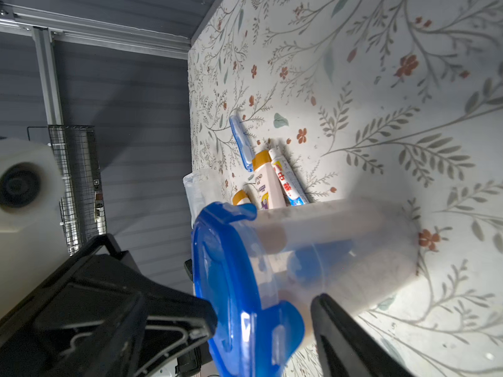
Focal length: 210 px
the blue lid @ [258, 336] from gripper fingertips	0.015 m.
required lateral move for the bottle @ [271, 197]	Right.
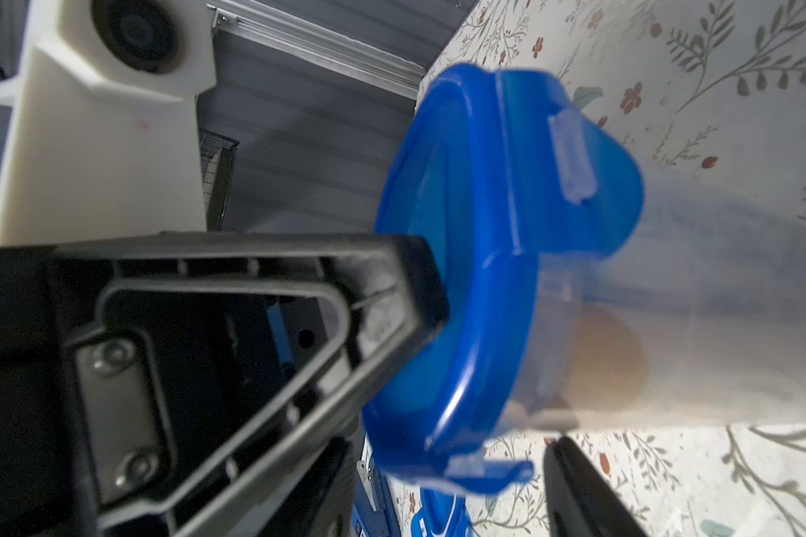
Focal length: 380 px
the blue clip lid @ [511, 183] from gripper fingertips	0.069 m.
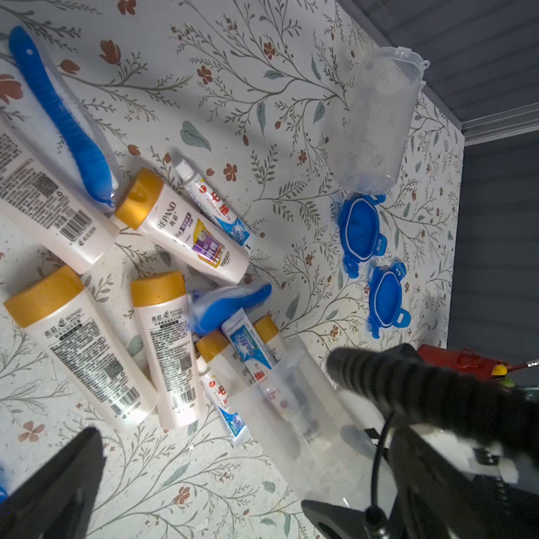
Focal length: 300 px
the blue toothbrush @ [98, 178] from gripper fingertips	0.188 m.
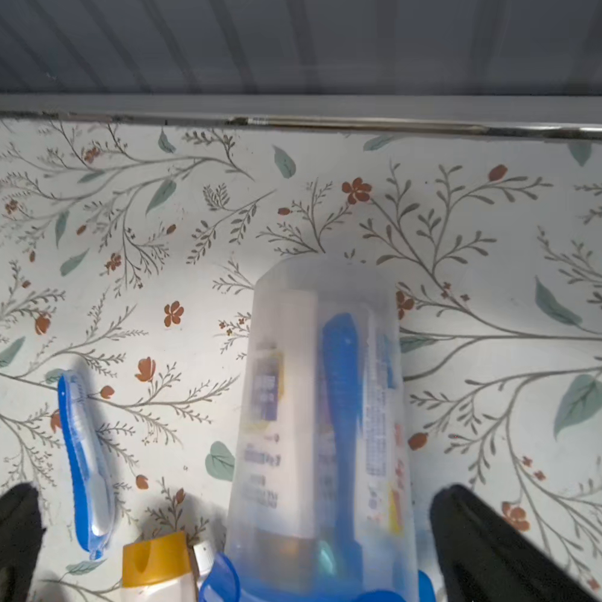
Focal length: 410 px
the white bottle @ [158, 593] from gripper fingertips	0.155 m.
